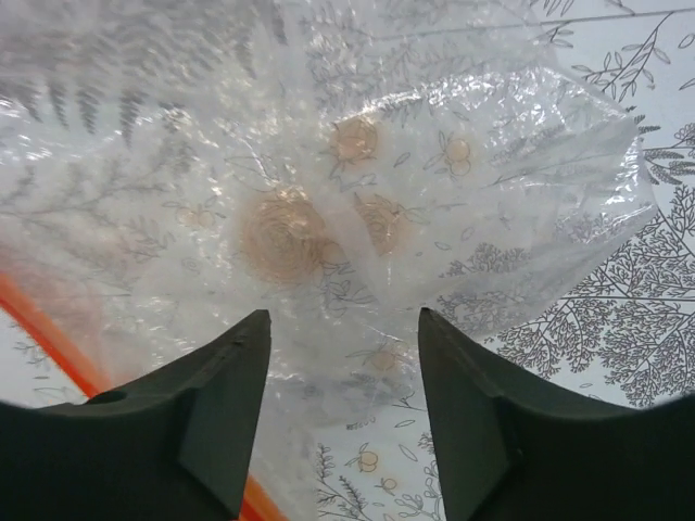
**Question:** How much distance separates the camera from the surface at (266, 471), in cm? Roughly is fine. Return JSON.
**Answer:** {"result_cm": 24}

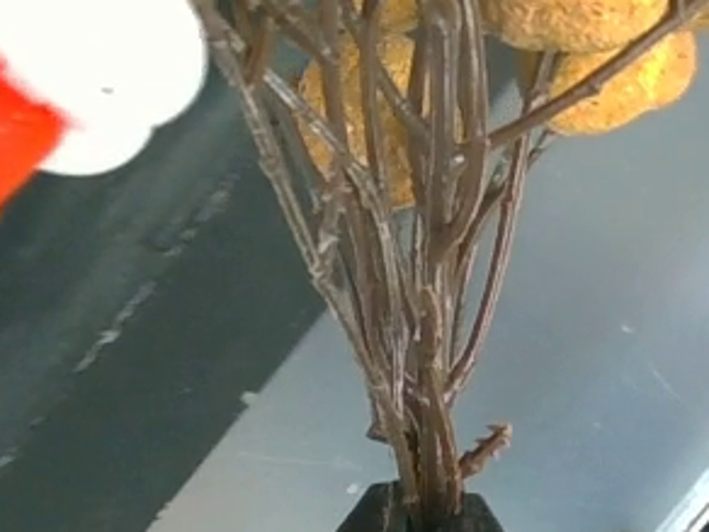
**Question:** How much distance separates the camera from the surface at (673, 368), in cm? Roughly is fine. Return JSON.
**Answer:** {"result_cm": 45}

